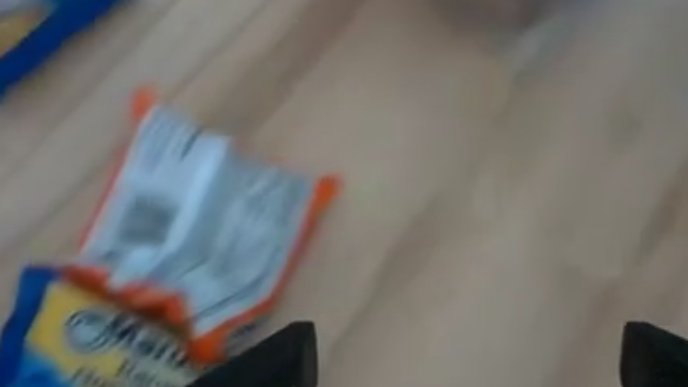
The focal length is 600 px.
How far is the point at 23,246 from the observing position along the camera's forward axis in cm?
33.9

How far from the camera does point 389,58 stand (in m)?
0.408

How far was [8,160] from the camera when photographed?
352 mm

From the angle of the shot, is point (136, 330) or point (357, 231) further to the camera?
point (357, 231)

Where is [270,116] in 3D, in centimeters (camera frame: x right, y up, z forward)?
(-4.3, 4.6, 38.3)

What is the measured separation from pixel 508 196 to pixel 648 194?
10.9cm

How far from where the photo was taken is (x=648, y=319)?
0.378m

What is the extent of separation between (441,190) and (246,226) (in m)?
0.129

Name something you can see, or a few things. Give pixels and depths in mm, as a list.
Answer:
- blue-and-yellow packet [75,356]: 290 mm

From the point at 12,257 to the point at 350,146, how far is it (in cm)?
19.5

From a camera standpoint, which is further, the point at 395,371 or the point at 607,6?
the point at 607,6

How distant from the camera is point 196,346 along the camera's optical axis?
306 millimetres

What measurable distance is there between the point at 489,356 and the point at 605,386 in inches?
3.20

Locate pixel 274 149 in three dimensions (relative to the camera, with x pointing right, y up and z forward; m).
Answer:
(-0.041, 0.026, 0.377)

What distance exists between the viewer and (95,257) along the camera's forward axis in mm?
314

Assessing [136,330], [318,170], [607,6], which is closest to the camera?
[136,330]

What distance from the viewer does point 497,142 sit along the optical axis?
401 mm

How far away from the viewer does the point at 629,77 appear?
435 mm
